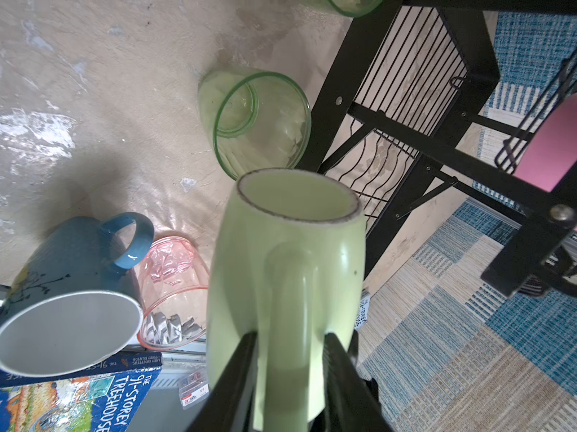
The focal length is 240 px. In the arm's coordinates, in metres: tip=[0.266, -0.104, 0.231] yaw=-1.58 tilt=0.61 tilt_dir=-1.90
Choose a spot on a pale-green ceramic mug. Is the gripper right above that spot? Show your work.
Pale-green ceramic mug: pixel (295, 278)
Where the gripper would land: (292, 346)
Offset right in the image ≈ 0.006 m
Offset up in the image ≈ 0.028 m
Image right, in the arm's axes = (cos(yaw), sin(yaw)) = (cos(-1.58), sin(-1.58)) = (-0.009, -1.000)
Image up, in the arm's axes = (-sin(yaw), cos(yaw)) = (1.000, -0.009)
Move = offset right · image right + offset up · image up = 0.006 · (-0.009, -1.000) + 0.028 · (1.000, -0.009) = (0.028, -0.006) m
Goal = tip + move = (0.266, -0.104) + (0.028, -0.006) = (0.294, -0.110) m
Distance to move = √(0.028² + (-0.006)²) = 0.029 m
Lined up (within 0.02 m)? 0.029 ≥ 0.02, so no
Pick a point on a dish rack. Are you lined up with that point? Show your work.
Dish rack: pixel (408, 87)
Where the gripper would land: (292, 346)
Offset right in the image ≈ 0.332 m
Offset up in the image ≈ 0.018 m
Image right, in the arm's axes = (cos(yaw), sin(yaw)) = (cos(-1.58), sin(-1.58)) = (-0.009, -1.000)
Image up, in the arm's axes = (-sin(yaw), cos(yaw)) = (1.000, -0.009)
Move = offset right · image right + offset up · image up = 0.332 · (-0.009, -1.000) + 0.018 · (1.000, -0.009) = (0.015, -0.332) m
Goal = tip + move = (0.266, -0.104) + (0.015, -0.332) = (0.281, -0.436) m
Distance to move = √(0.015² + (-0.332)²) = 0.332 m
Lined up (within 0.02 m)? 0.332 ≥ 0.02, so no
